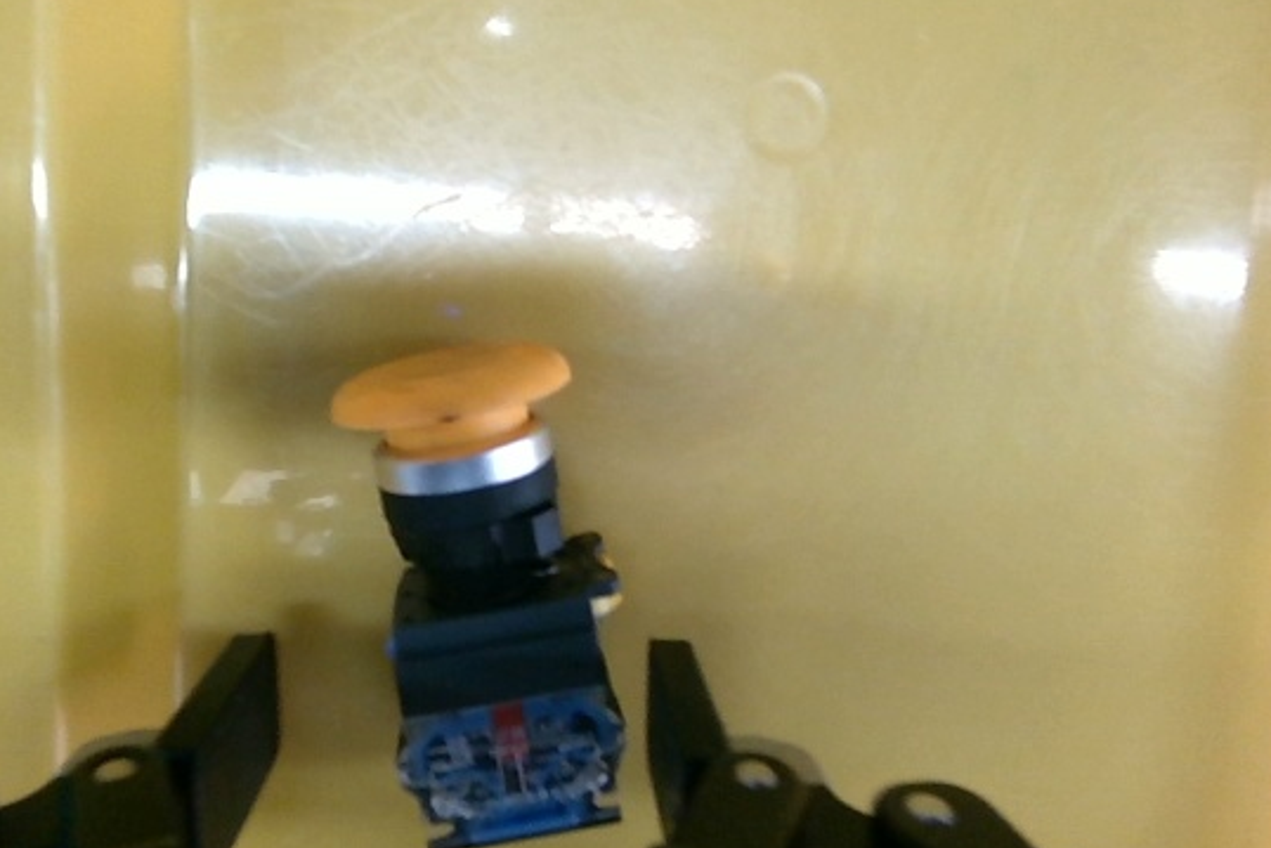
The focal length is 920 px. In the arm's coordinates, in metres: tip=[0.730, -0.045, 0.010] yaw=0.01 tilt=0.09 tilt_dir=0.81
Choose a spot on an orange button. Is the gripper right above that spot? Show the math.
Orange button: pixel (464, 561)
Going straight down, the gripper lands at: (468, 683)
Offset right in the image ≈ -0.001 m
Offset up in the image ≈ 0.028 m
Image right, in the arm's axes = (cos(yaw), sin(yaw)) = (cos(0.01), sin(0.01)) = (1.000, 0.010)
Image up, in the arm's axes = (-sin(yaw), cos(yaw)) = (-0.010, 1.000)
Move = offset right × image right + offset up × image up = -0.001 × (1.000, 0.010) + 0.028 × (-0.010, 1.000) = (-0.001, 0.028) m
New position = tip + move = (0.730, -0.045) + (-0.001, 0.028) = (0.729, -0.017) m
Length of the move = √((-0.001)² + 0.028²) = 0.028 m
Lined up (within 0.02 m)? 0.028 ≥ 0.02, so no
